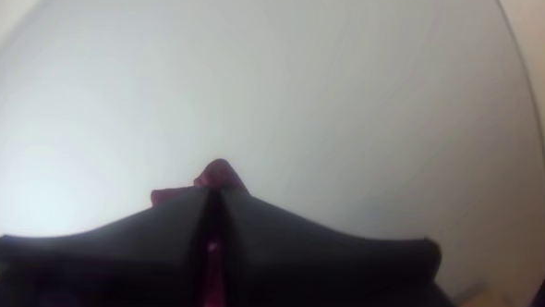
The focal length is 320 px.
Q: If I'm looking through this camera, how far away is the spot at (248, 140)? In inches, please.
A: About 28 inches from the camera.
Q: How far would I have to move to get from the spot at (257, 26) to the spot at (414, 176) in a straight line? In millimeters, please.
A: roughly 488 millimeters
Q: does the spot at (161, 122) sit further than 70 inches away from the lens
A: No
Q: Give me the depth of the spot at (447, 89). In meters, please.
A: Maybe 0.63 meters.
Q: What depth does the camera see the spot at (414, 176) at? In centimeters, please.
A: 68 centimeters from the camera.
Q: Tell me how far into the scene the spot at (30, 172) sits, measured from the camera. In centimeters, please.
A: It's roughly 82 centimeters from the lens.
